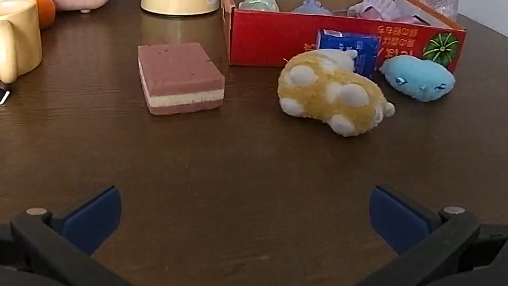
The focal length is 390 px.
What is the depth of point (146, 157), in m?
0.296
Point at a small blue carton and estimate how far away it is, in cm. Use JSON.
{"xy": [348, 43], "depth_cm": 44.1}
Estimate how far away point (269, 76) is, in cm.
45.1
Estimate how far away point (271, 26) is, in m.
0.453
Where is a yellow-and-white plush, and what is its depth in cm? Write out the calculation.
Position in the image: (332, 97)
Edges: (298, 54), (357, 135)
Apparent size = √((357 − 298)² + (135 − 54)²) = 100 px
Physical size ≈ 9.2 cm
Distance from the camera = focal length × physical size ÷ apparent size = 390 × 9.2 ÷ 100 = 35.9 cm
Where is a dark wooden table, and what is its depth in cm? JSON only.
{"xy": [249, 169], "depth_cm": 29.6}
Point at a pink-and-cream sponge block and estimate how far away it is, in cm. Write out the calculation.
Position in the image: (179, 78)
Edges: (140, 81), (220, 73)
Apparent size = √((220 − 140)² + (81 − 73)²) = 80 px
Physical size ≈ 7.6 cm
Distance from the camera = focal length × physical size ÷ apparent size = 390 × 7.6 ÷ 80 = 37.0 cm
